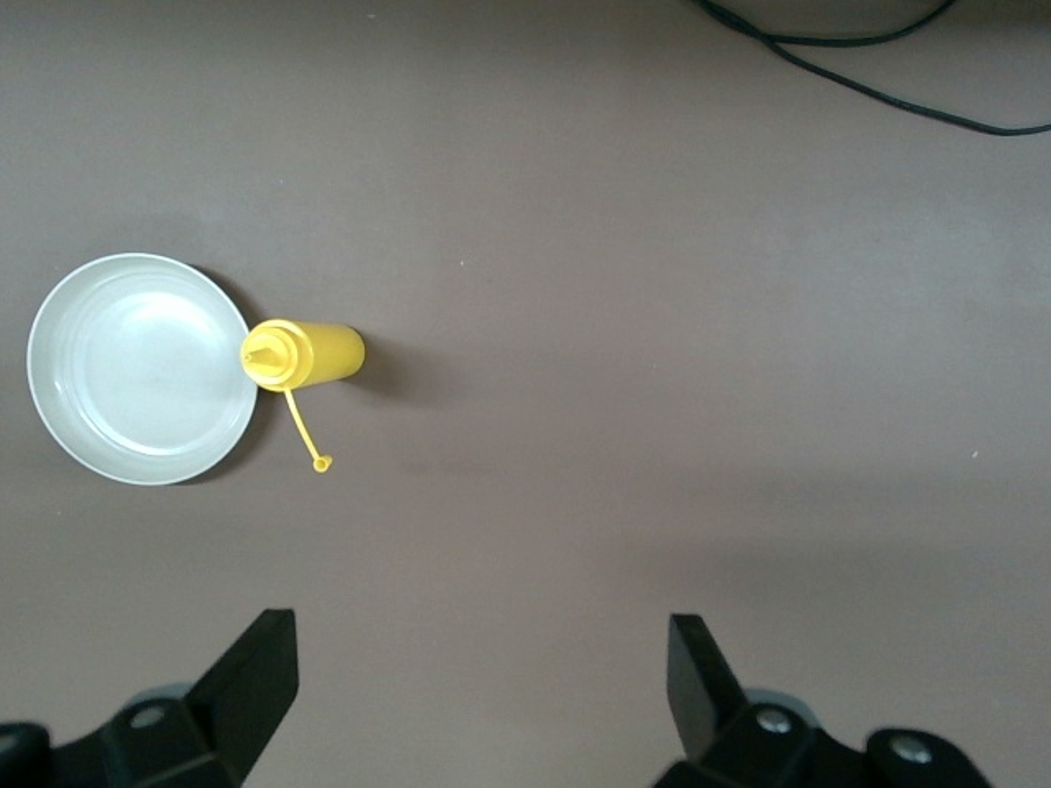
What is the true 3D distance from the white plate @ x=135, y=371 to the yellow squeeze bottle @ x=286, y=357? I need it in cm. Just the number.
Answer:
24.0
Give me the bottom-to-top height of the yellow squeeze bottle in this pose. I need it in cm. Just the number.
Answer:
16.0
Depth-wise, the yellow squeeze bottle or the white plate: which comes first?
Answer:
yellow squeeze bottle
